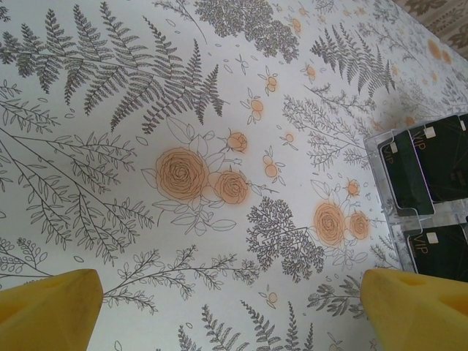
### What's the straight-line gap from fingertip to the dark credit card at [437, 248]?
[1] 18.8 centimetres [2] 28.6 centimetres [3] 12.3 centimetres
2

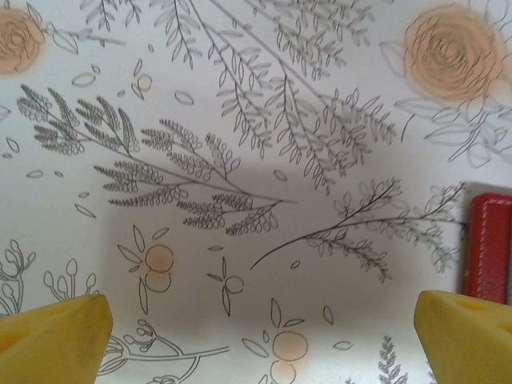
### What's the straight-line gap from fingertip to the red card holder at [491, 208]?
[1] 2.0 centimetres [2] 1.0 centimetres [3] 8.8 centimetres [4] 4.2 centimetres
3

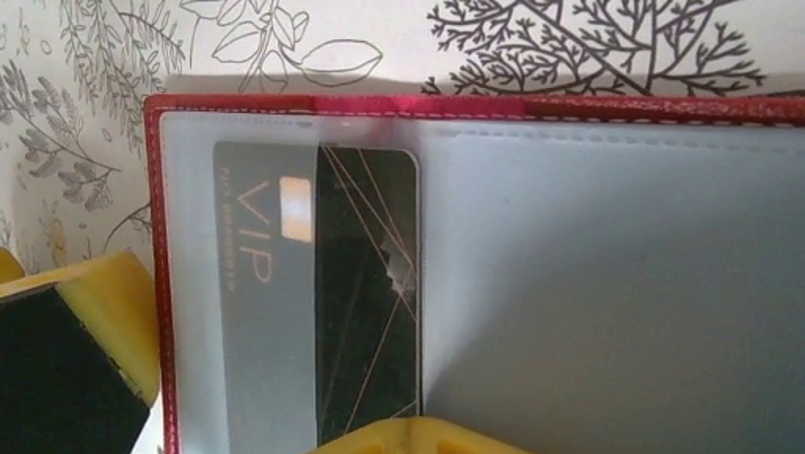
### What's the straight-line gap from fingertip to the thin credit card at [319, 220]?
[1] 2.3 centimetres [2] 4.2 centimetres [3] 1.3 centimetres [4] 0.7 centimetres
2

